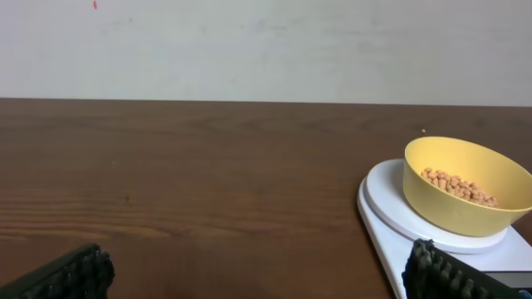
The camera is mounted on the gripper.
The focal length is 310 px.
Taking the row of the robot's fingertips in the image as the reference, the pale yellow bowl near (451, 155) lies above it.
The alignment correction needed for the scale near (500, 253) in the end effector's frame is 224 mm right and 137 mm down.
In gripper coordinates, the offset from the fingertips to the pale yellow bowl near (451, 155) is 216 mm right, 81 mm down and 241 mm forward.
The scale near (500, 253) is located 301 mm from the end effector's fingertips.
